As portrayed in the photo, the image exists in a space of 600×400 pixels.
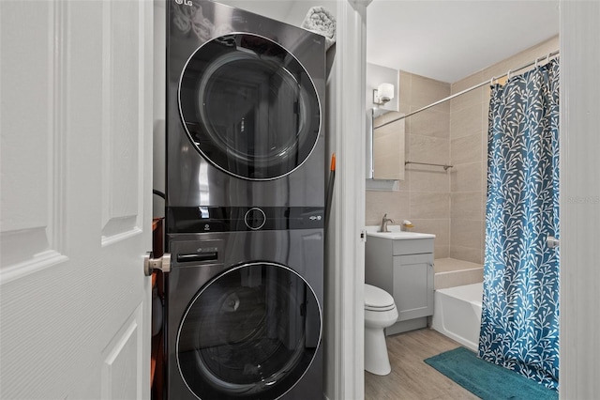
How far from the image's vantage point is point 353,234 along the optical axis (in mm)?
1245

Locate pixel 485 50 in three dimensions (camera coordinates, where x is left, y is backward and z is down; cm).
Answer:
(-183, -265, -148)

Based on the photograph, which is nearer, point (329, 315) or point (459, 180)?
point (329, 315)

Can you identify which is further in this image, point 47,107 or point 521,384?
point 521,384

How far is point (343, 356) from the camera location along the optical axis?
1.24 metres

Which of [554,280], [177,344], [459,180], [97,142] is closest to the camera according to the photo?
[97,142]

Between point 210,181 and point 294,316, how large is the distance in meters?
0.69

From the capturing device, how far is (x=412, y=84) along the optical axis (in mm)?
3062

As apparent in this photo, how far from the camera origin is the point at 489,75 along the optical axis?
2938mm

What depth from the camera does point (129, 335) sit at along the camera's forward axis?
1.71ft

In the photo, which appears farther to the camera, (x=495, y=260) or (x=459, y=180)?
(x=459, y=180)

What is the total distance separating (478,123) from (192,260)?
3311 millimetres

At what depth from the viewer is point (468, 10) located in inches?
83.2

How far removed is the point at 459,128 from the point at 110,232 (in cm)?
367

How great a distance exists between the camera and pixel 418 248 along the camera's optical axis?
2.40 meters

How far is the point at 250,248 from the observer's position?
112cm

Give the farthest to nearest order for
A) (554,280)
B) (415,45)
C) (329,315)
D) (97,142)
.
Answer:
(415,45) → (554,280) → (329,315) → (97,142)

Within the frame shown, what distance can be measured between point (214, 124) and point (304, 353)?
1.07 meters

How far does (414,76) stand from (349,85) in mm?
2316

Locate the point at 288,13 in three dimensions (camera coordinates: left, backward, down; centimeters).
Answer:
(8, -187, -130)

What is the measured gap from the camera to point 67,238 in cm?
29

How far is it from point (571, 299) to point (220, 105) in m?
1.20

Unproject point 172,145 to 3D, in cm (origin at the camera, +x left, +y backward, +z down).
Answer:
(48, -101, -21)
